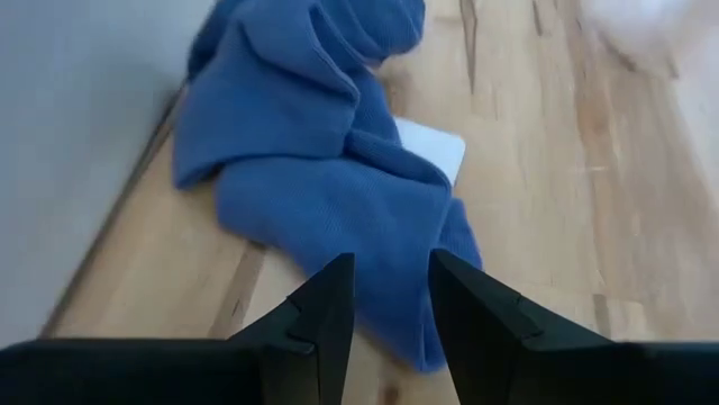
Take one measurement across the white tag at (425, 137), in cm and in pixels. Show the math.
True size ≈ 3.3 cm
Opposite edges: (404, 119), (459, 165)
Apparent size = √((459 - 404)² + (165 - 119)²) = 72 px
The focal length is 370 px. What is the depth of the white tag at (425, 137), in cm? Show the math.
Depth = focal length × true size / apparent size = 370 × 3.3 / 72 = 17.0 cm
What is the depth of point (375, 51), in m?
0.144
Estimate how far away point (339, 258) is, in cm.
9.9
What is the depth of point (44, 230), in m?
0.109
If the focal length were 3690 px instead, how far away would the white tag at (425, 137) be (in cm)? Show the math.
Depth = focal length × true size / apparent size = 3690 × 3.3 / 72 = 169.1 cm
